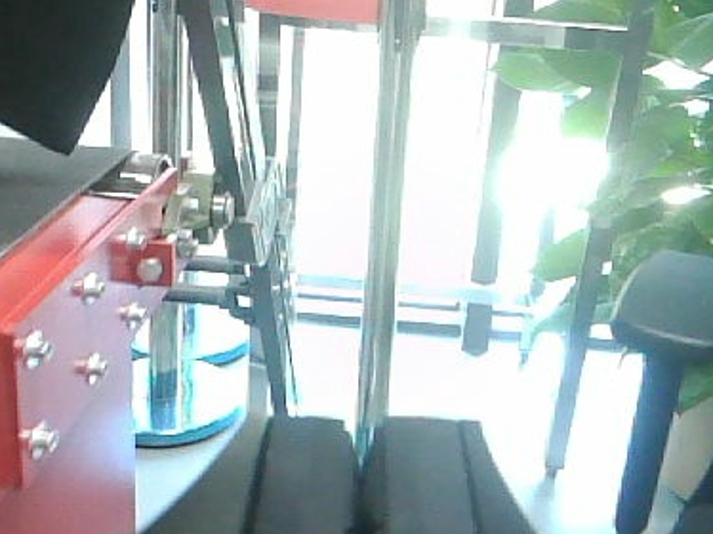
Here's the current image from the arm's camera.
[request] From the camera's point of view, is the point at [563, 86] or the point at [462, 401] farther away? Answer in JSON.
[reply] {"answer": "point at [462, 401]"}
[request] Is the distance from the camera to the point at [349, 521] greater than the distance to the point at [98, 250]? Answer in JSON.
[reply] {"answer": false}
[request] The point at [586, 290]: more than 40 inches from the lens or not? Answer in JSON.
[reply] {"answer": true}
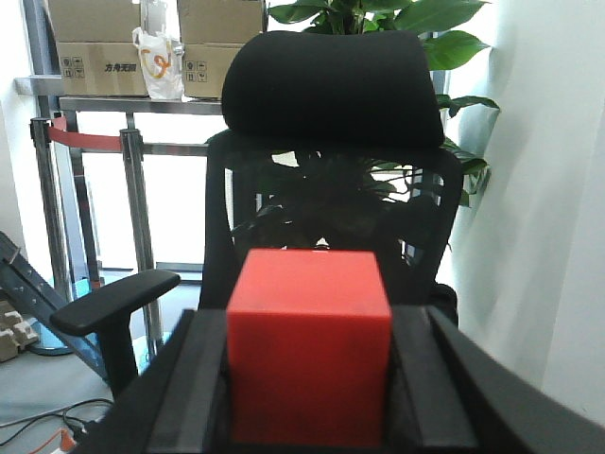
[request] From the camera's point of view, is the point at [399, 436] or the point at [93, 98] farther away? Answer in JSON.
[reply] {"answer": "point at [93, 98]"}
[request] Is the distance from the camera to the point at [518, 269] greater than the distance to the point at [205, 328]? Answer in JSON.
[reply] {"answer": true}
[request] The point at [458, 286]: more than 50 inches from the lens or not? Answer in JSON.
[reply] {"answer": true}
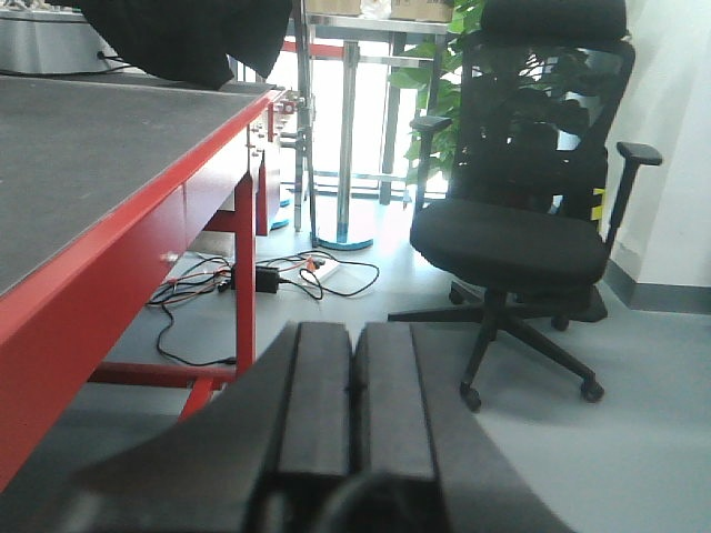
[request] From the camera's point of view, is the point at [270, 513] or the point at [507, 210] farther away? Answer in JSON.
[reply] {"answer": "point at [507, 210]"}
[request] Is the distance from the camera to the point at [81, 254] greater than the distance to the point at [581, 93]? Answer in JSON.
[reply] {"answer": false}
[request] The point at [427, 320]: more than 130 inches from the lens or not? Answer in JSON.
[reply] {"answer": false}
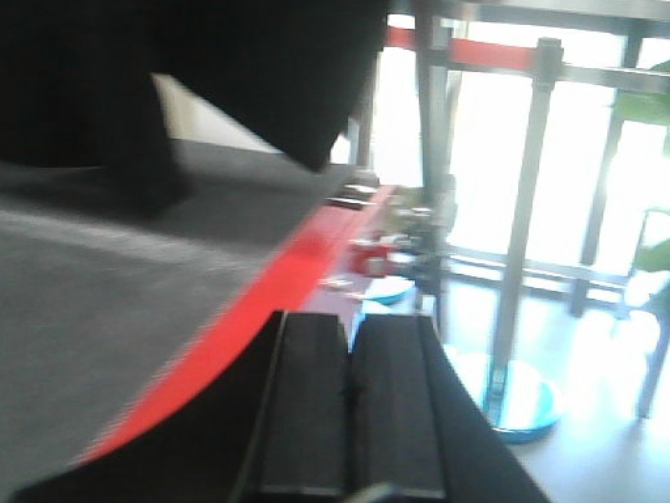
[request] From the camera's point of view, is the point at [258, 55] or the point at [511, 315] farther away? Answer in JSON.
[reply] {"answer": "point at [511, 315]"}
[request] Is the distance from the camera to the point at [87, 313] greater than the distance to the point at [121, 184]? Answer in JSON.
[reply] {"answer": false}
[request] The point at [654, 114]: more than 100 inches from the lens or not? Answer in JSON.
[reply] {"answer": false}
